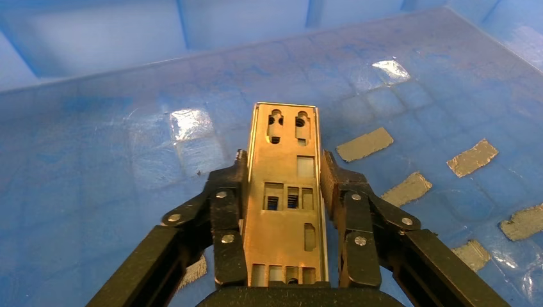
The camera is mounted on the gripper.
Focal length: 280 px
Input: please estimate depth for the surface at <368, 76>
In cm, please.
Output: around 25.3cm
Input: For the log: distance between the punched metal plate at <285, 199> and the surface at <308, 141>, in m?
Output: around 0.043m
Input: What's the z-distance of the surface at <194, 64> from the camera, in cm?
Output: around 25.0cm
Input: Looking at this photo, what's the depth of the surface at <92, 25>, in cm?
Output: around 21.0cm
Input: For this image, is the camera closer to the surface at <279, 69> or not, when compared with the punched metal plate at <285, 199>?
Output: no
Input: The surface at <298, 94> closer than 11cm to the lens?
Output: no
